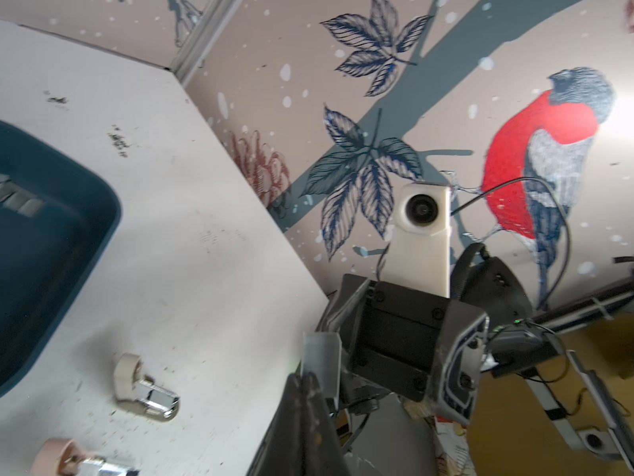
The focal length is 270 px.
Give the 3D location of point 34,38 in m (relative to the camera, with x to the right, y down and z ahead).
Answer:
(-0.459, -0.303, 0.398)

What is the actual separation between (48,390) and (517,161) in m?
0.766

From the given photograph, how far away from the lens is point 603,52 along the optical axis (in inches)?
18.37

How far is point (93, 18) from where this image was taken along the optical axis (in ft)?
1.591

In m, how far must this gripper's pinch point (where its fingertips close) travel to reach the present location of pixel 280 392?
0.401

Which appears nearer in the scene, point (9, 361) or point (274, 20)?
point (9, 361)

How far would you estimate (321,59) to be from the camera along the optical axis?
0.600 m

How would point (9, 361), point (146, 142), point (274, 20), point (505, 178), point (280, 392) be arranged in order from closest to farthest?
point (9, 361) < point (280, 392) < point (146, 142) < point (505, 178) < point (274, 20)

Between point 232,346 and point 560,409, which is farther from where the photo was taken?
point 560,409

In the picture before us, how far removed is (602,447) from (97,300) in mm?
935

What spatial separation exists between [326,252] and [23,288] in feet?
1.950

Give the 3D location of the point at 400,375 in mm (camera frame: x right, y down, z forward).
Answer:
(57, 89, 192)

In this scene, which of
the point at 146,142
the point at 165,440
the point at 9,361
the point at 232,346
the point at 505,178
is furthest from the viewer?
the point at 505,178

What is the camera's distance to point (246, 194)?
662mm

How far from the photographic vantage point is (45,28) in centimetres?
44.2

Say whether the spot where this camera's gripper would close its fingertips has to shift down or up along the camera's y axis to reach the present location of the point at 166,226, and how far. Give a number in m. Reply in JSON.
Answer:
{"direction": "up", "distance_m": 0.066}

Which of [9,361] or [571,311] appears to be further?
[571,311]

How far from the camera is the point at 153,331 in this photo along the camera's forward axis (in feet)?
1.089

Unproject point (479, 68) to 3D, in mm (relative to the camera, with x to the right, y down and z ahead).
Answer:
(303, -297, 518)

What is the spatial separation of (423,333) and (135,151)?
51.5 cm

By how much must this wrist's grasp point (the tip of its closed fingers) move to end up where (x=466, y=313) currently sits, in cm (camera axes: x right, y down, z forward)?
(9.5, -0.7, 7.2)

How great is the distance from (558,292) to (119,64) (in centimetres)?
104.7

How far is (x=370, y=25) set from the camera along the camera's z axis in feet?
1.801

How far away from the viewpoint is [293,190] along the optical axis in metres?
0.724

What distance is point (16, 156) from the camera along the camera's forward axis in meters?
0.270

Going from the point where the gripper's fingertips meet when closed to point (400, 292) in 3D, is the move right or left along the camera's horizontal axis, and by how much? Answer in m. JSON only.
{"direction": "right", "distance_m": 0.067}

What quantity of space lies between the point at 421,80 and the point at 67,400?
700 mm
